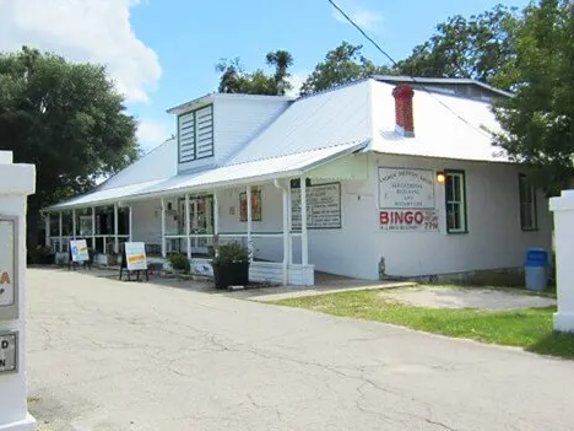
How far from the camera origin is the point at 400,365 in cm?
760

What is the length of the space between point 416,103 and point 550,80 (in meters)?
5.65

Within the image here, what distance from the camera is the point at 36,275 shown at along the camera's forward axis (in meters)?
22.0

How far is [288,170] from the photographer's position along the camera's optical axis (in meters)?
15.8

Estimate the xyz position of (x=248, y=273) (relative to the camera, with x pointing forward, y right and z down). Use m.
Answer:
(16.75, -0.94, 1.39)

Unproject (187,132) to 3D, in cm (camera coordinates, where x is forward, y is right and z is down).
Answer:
(2526, -367, -306)

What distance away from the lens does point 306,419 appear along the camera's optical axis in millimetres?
5530

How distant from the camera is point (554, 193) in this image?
16.8 m

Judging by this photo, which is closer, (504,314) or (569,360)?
(569,360)

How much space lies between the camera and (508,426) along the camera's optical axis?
5338mm

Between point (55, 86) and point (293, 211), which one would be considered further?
point (55, 86)

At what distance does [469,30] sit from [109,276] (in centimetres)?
3063

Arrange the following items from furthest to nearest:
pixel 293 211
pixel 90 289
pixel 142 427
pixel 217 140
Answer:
pixel 217 140, pixel 293 211, pixel 90 289, pixel 142 427

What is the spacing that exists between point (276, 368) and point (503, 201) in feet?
47.2

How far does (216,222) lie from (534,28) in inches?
365

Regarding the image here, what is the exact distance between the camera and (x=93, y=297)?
1449 cm

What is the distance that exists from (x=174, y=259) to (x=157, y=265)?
2.02m

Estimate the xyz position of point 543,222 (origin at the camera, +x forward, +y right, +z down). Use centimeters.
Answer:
(2155, 781, 22)

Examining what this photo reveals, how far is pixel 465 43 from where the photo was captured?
43.4m

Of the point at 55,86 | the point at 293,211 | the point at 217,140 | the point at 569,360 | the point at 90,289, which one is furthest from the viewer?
the point at 55,86

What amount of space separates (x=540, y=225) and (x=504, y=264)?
93.8 inches

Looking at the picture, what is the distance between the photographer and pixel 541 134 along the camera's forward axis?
52.0 feet

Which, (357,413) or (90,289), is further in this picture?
(90,289)
